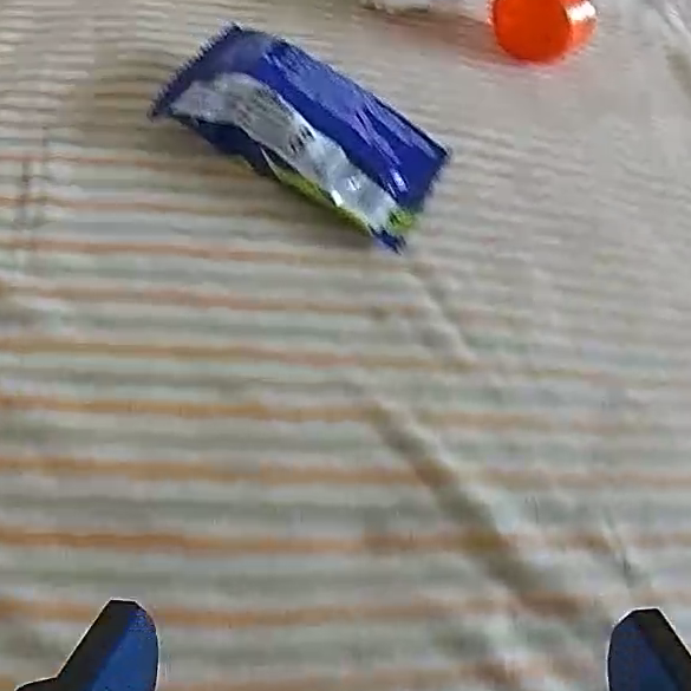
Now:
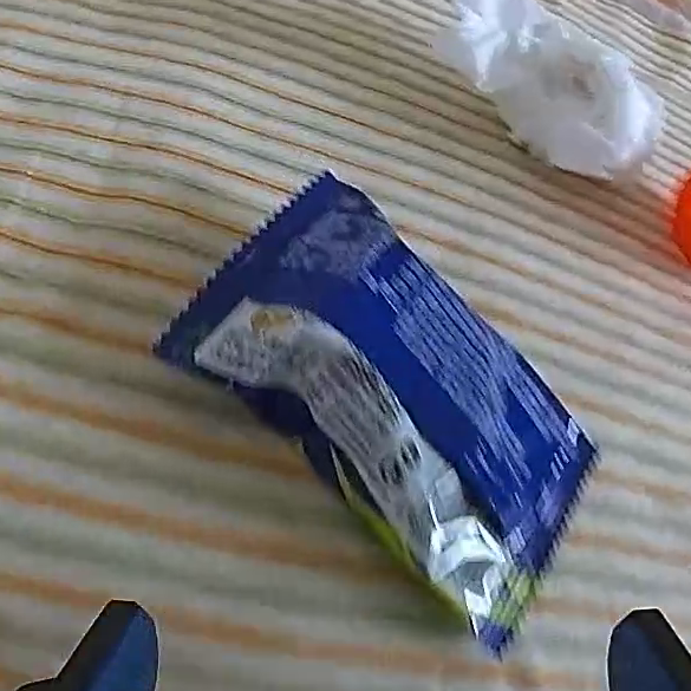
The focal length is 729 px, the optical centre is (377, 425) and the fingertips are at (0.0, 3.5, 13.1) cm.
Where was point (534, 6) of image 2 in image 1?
out of view
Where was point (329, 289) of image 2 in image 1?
[243, 65]
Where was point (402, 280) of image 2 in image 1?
[287, 57]
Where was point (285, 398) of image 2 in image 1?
[229, 130]
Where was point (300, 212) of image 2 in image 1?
[221, 43]
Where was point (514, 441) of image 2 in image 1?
[381, 140]
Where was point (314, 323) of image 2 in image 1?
[237, 75]
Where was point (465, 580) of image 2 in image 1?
[360, 203]
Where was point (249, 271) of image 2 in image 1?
[195, 70]
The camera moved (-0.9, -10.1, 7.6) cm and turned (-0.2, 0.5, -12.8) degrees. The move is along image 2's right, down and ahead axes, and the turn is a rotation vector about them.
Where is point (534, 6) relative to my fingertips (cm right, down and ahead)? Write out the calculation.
Same point in image 1: out of view, so can't triangulate
Estimated depth ≈ 19.2 cm
Right of the camera ≈ 4.8 cm
Down from the camera ≈ -12.8 cm
Offset = (right, down, depth) − fingertips = (4.8, -12.8, 19.2) − (0.0, 3.5, 13.1) = (4.8, -16.3, 6.1) cm
Between the fingers? no
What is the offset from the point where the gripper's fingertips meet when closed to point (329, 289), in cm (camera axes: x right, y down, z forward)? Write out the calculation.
Same point in image 1: (243, 65)
Lens distortion: too large to triangulate
Estimated depth ≈ 14.1 cm
Right of the camera = (x − centre x) × depth ÷ focal length = (329 − 377) × 14.1 ÷ 729 = -0.9 cm
Down from the camera = (y − centre y) × depth ÷ focal length = (289 − 425) × 14.1 ÷ 729 = -2.6 cm
Offset = (right, down, depth) − fingertips = (-0.9, -2.6, 14.1) − (0.0, 3.5, 13.1) = (-0.9, -6.1, 1.0) cm
Between the fingers? no
